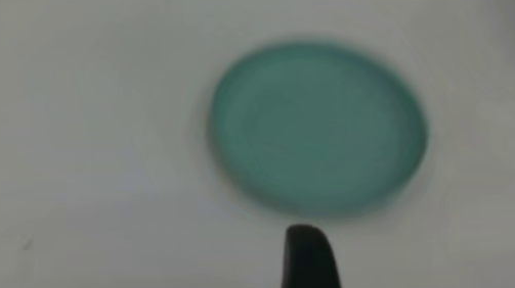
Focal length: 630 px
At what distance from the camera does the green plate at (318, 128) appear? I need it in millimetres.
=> 588 millimetres.
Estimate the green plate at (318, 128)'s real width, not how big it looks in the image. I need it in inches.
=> 7.7 inches.
